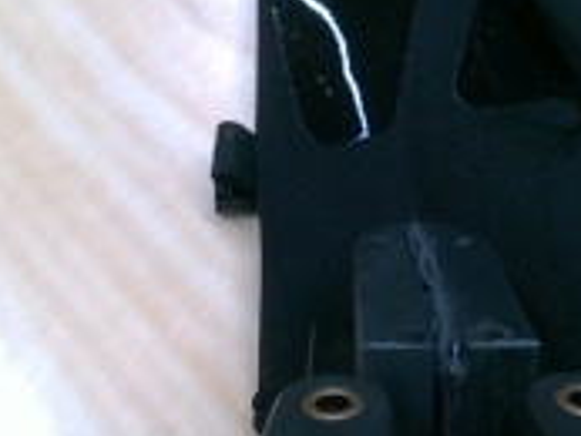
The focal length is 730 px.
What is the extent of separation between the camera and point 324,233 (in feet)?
0.343

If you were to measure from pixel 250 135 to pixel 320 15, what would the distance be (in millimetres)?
27

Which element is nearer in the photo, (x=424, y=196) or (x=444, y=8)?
(x=424, y=196)

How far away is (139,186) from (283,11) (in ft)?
0.131

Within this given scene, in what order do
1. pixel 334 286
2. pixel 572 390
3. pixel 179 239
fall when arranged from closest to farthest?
1. pixel 572 390
2. pixel 334 286
3. pixel 179 239

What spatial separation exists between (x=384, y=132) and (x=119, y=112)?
0.049m

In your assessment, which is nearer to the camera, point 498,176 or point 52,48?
point 498,176

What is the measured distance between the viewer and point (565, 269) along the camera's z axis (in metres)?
0.100

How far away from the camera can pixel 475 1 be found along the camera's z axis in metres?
0.133

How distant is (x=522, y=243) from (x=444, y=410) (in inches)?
1.58

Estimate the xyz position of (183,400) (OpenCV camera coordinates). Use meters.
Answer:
(-0.016, 0.028, 0.112)

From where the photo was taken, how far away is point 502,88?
0.398ft

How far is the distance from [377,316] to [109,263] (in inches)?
2.33

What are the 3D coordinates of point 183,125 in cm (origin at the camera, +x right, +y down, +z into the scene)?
(-1.9, -1.6, 13.2)

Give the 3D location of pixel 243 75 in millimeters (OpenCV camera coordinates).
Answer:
(-8, -25, 132)

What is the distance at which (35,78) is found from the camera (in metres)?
0.137

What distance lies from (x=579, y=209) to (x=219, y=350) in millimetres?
59

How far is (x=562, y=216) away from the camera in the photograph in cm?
10.5

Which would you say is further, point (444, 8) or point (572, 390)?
point (444, 8)

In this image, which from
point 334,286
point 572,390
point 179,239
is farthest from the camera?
point 179,239

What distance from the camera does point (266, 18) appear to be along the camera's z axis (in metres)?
0.134

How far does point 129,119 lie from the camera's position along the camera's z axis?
133mm

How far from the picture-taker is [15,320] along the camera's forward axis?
0.118m
